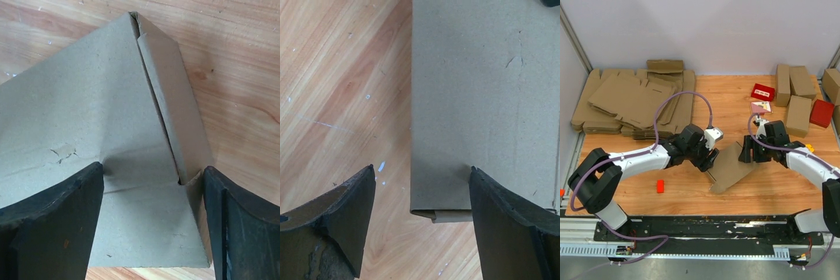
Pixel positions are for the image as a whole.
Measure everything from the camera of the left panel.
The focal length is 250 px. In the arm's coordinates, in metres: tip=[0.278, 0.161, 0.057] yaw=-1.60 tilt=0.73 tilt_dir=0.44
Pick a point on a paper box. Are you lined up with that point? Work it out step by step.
Paper box: at (64, 128)
Where the gripper would land if lowered vertically: (152, 168)
Gap right in the image ≈ -0.057 m
Gap up in the image ≈ 0.022 m
Image right, in the arm's axes = (cos(yaw), sin(yaw)) = (cos(-1.60), sin(-1.60)) = (-0.029, -1.000)
Image up, in the arm's axes = (-sin(yaw), cos(yaw)) = (1.000, -0.029)
Move = gap right × image right + gap up × image up = -0.057 × (-0.029, -1.000) + 0.022 × (1.000, -0.029) = (0.024, 0.056) m
New position = tip + move = (0.278, 0.161) + (0.024, 0.056) = (0.302, 0.217) m
Length of the move = √(0.024² + 0.056²) = 0.061 m
Lined up (within 0.02 m)? 0.061 ≥ 0.02, so no
